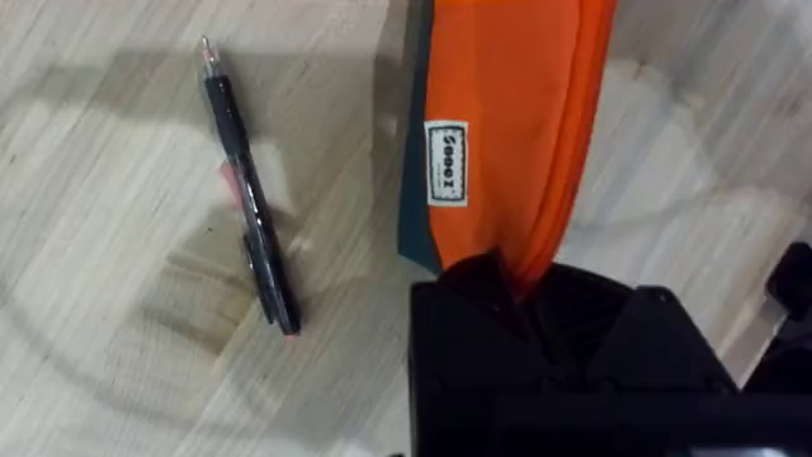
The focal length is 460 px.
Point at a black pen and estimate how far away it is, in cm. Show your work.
Pixel: (248, 202)
Opposite edges: (203, 53), (288, 335)
Apparent size = √((288 − 203)² + (335 − 53)²) = 295 px
Real size ≈ 14.0 cm
Depth = focal length × real size / apparent size = 460 × 14.0 / 295 = 21.8 cm
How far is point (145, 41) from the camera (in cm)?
20.3
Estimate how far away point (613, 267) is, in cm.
30.4
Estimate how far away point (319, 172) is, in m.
0.236
